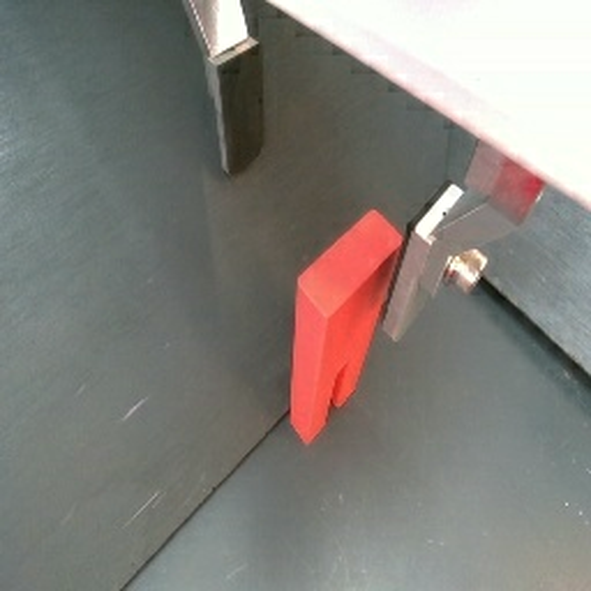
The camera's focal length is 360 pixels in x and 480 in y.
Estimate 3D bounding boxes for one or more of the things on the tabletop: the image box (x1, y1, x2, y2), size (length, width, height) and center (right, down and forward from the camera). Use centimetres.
- red arch block: [291, 210, 402, 443]; [4.1, 1.6, 10.1]; [1.8, 2.1, 16.7] cm

